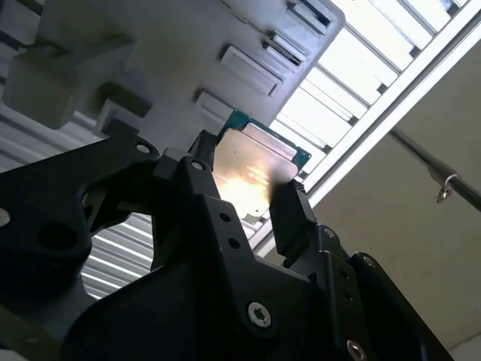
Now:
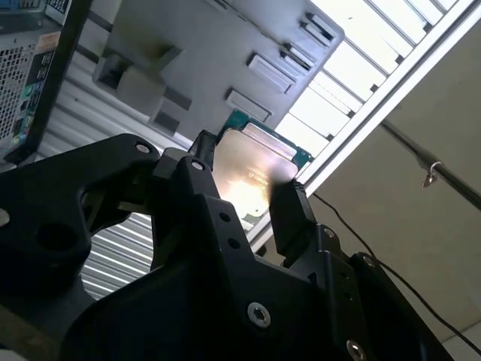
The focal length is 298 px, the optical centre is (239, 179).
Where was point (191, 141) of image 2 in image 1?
hidden
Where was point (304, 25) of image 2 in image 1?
[292, 7]
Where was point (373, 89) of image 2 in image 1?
[380, 90]
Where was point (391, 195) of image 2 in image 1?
[394, 201]
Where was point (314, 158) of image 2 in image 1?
[308, 174]
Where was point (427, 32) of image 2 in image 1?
[451, 17]
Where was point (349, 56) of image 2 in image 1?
[348, 51]
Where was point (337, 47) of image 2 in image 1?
[335, 35]
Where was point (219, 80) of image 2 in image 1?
[186, 78]
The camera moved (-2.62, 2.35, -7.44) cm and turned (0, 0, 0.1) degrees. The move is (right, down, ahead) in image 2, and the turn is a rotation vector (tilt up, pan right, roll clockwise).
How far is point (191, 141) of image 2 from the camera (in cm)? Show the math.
In image 1: hidden, so can't triangulate
Depth by eye ~ 39.8 cm
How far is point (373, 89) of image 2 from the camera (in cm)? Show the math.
In image 1: (380, 90)
Lens distortion: small
Corrected for the turn = (380, 90) rotated by (0, 0, -0.1) degrees = (380, 90)
Shift in x = 380 - 373 = 7 px, too small to triangulate
Depth by eye ~ 36.7 cm
